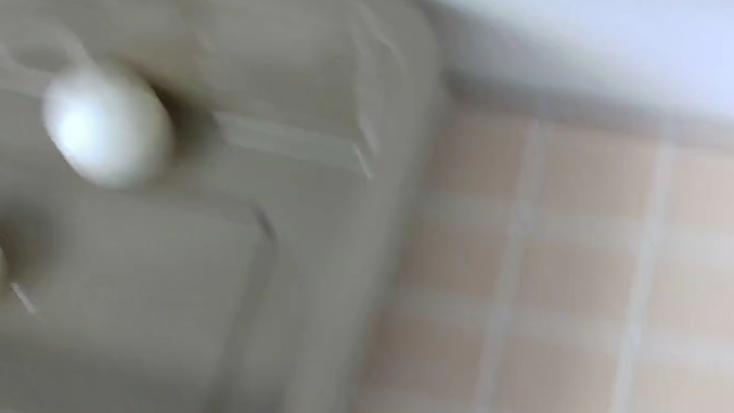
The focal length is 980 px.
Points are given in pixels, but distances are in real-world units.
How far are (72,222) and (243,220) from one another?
0.07m

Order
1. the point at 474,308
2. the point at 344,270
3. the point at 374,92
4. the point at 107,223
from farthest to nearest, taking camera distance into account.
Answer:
the point at 107,223, the point at 474,308, the point at 374,92, the point at 344,270

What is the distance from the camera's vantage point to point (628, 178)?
1.129 ft

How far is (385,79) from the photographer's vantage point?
293 mm

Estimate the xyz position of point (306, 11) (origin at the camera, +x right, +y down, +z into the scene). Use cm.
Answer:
(-1.8, -5.8, 30.1)

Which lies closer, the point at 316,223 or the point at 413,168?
the point at 413,168

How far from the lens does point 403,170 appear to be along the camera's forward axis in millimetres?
267

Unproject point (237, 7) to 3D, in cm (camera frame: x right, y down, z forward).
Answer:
(-3.9, -6.0, 30.8)

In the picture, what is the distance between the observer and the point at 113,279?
0.37m

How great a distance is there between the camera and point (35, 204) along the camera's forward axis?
1.261 ft

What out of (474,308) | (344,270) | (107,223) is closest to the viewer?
(344,270)

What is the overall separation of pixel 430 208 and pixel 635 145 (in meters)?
0.08

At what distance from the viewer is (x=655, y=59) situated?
325 mm

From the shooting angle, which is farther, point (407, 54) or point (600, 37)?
point (600, 37)

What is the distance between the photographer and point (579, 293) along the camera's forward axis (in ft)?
1.11

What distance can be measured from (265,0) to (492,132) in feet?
0.33

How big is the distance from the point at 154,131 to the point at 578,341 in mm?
168

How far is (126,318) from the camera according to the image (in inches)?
14.41

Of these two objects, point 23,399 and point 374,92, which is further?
point 23,399

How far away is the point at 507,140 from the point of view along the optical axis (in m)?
0.36

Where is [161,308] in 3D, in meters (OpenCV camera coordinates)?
(-0.075, 0.037, 0.364)

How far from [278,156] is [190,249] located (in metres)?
0.05

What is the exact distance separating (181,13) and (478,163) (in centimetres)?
11.3
